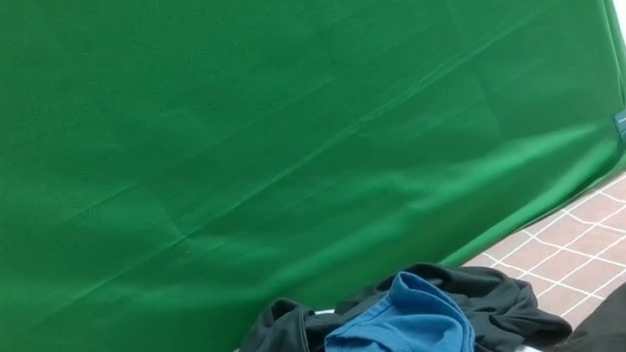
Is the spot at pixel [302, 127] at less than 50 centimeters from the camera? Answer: No
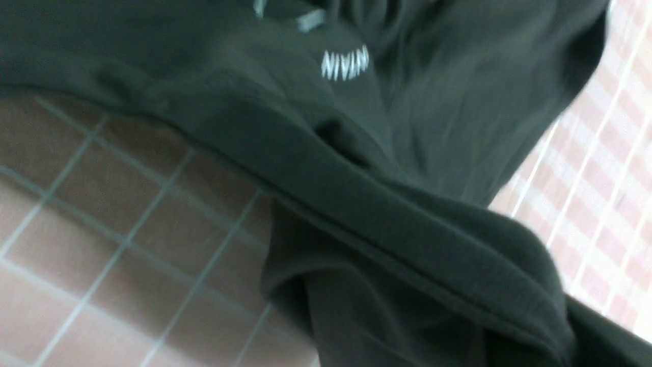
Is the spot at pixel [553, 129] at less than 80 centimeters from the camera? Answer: Yes
